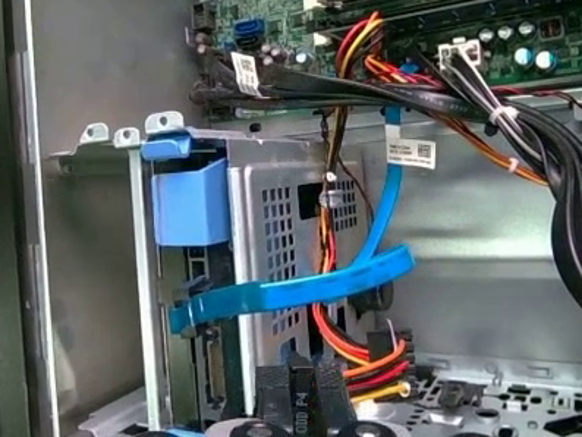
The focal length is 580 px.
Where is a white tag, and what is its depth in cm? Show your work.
Position in the image: (244, 63)
Edge pixels: (241, 53), (251, 94)
Span in pixels = √((251 − 241)² + (94 − 53)²) = 42 px
Real span ≈ 2.0 cm
Depth = focal length × real span / span in pixels = 580 × 2.0 / 42 = 27.6 cm
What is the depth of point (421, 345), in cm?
32.1
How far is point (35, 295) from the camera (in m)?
0.226
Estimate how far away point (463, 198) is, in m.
0.309
